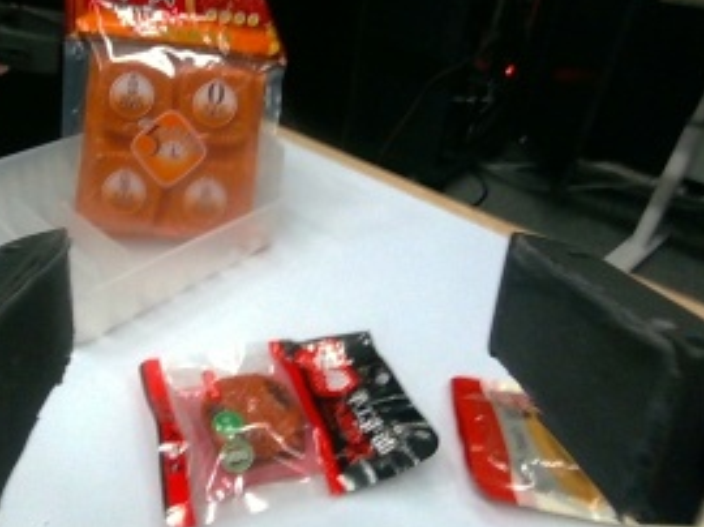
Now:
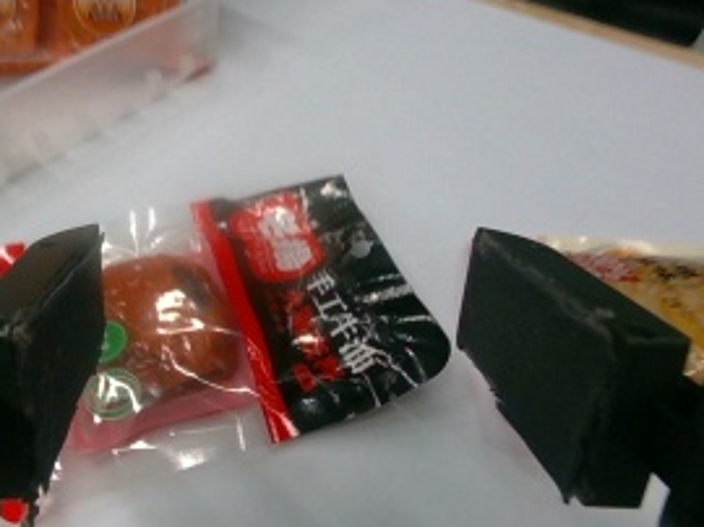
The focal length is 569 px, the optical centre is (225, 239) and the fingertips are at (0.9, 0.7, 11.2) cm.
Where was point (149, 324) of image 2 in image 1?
[254, 416]
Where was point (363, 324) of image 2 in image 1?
[385, 425]
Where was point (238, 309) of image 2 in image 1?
[307, 411]
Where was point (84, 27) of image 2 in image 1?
[188, 215]
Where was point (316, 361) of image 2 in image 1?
[357, 446]
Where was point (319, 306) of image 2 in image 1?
[356, 413]
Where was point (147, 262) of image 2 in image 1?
[246, 378]
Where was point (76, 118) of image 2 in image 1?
[181, 276]
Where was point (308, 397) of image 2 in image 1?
[354, 467]
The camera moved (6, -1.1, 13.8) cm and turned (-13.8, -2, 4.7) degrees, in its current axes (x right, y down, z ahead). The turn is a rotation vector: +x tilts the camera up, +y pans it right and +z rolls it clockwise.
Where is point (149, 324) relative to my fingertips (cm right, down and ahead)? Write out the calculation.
In image 1: (254, 416)
Lens distortion: small
Corrected for the turn = (254, 416) rotated by (13.8, 2, -4.7) degrees = (281, 270)
Parallax in x = 281 - 149 = 132 px
Pixels from centre = 281 - 225 = 56 px
Depth = (focal length · move right - pixels from centre · move ahead) / parallax = (569 · 6 - 56 · 13.8) / 132 = (3414 - 772.8) / 132 = 2641.2 / 132 = 20.0 cm
Right of the camera = (x - centre x) · depth / focal length = (149 - 225) · 20.0 / 569 = -2.7 cm
Down from the camera = (y - centre y) · depth / focal length = (324 - 239) · 20.0 / 569 = 3.0 cm
From the fingertips = (right, down, depth) - fingertips = (-2.7, 3.0, 20.0) - (0.9, 0.7, 11.2) = (-3.6, 2.3, 8.8) cm
Is that point where the fingertips would close? no
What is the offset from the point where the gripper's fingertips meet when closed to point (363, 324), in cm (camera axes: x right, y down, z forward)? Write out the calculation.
In image 1: (385, 425)
Lens distortion: small
Corrected for the turn = (385, 425) rotated by (13.8, 2, -4.7) degrees = (408, 269)
Parallax in y = 269 - 324 = -55 px
Pixels from centre = 269 - 239 = 30 px
Depth = (focal length · move down - pixels from centre · move ahead) / parallax = (569 · (-1.1) - 30 · 13.8) / (-55) = (-625.9 - 414) / (-55) = -1039.9 / (-55) = 18.9 cm
Right of the camera = (x - centre x) · depth / focal length = (363 - 225) · 18.9 / 569 = 4.6 cm
Down from the camera = (y - centre y) · depth / focal length = (324 - 239) · 18.9 / 569 = 2.8 cm
From the fingertips = (right, down, depth) - fingertips = (4.6, 2.8, 18.9) - (0.9, 0.7, 11.2) = (3.7, 2.1, 7.7) cm
Is that point where the fingertips would close? no
